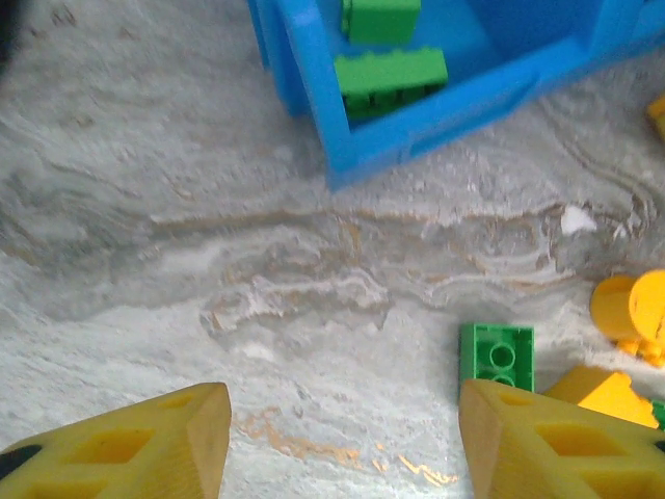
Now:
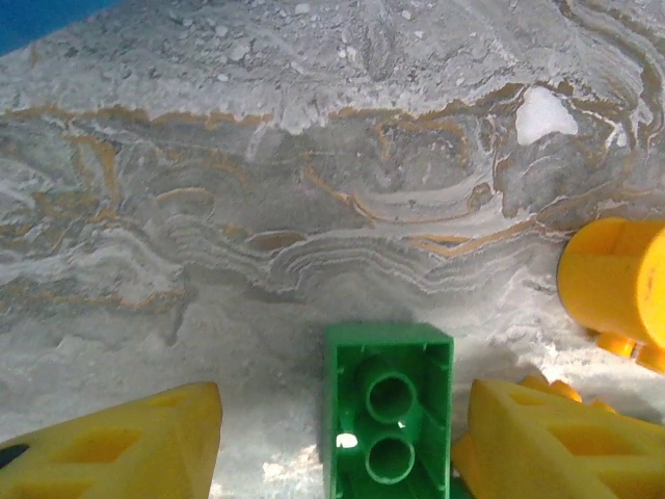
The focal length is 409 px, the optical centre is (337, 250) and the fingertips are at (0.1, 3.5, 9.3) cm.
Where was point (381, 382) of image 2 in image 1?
[496, 348]
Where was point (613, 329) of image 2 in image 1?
[625, 336]
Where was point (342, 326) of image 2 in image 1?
[470, 323]
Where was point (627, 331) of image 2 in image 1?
[630, 334]
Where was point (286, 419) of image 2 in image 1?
[438, 376]
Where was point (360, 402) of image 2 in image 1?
[486, 357]
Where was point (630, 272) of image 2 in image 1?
[626, 299]
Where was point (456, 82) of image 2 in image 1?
[527, 202]
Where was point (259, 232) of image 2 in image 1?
[427, 274]
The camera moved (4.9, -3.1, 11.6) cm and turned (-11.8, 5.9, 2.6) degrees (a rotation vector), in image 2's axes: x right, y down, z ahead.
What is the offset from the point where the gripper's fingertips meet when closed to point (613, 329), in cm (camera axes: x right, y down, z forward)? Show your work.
Match in image 1: (625, 336)
Lens distortion: small
Corrected for the turn = (625, 336) rotated by (11.8, -5.9, -2.6) degrees = (563, 237)
Parallax in y = 237 - 329 = -92 px
Pixels from centre = 237 - 250 = -13 px
Depth = (focal length × move down - pixels from centre × move ahead) / parallax = (409 × (-3.1) - (-13) × 11.6) / (-92) = (-1267.9 - (-150.8)) / (-92) = -1117.1 / (-92) = 12.1 cm
Right of the camera = (x - centre x) × depth / focal length = (613 - 337) × 12.1 / 409 = 8.2 cm
Down from the camera = (y - centre y) × depth / focal length = (329 - 250) × 12.1 / 409 = 2.3 cm
From the fingertips = (right, down, depth) - fingertips = (8.2, 2.3, 12.1) - (0.1, 3.5, 9.3) = (8.1, -1.2, 2.8) cm
Between the fingers? no
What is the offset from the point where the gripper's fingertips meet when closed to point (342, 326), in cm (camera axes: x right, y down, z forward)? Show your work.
Match in image 1: (470, 323)
Lens distortion: small
Corrected for the turn = (470, 323) rotated by (11.8, -5.9, -2.6) degrees = (424, 232)
Parallax in y = 232 - 326 = -94 px
Pixels from centre = 232 - 250 = -18 px
Depth = (focal length × move down - pixels from centre × move ahead) / parallax = (409 × (-3.1) - (-18) × 11.6) / (-94) = (-1267.9 - (-208.8)) / (-94) = -1059.1 / (-94) = 11.3 cm
Right of the camera = (x - centre x) × depth / focal length = (342 - 337) × 11.3 / 409 = 0.1 cm
Down from the camera = (y - centre y) × depth / focal length = (326 - 250) × 11.3 / 409 = 2.1 cm
From the fingertips = (right, down, depth) - fingertips = (0.1, 2.1, 11.3) - (0.1, 3.5, 9.3) = (0.0, -1.4, 2.0) cm
Between the fingers? no
